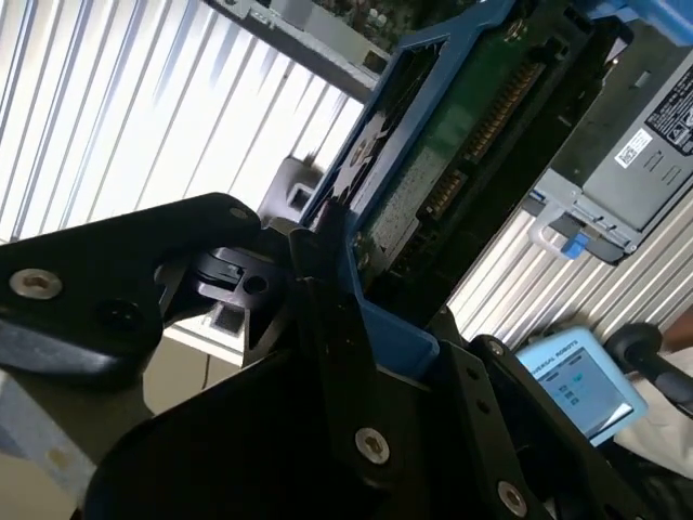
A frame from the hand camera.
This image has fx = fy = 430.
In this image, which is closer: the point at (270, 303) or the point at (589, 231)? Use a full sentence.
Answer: When the point at (270, 303) and the point at (589, 231) are compared by distance to the camera, the closer is the point at (270, 303).
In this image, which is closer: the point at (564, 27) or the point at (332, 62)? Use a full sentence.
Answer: When the point at (564, 27) and the point at (332, 62) are compared by distance to the camera, the closer is the point at (564, 27).
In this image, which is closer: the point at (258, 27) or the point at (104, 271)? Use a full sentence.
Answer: When the point at (258, 27) and the point at (104, 271) are compared by distance to the camera, the closer is the point at (104, 271).
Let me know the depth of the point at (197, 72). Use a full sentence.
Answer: The camera is separated from the point at (197, 72) by 40.8 cm.
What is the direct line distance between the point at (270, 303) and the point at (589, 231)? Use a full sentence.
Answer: distance from the point at (270, 303) to the point at (589, 231) is roughly 30.8 cm
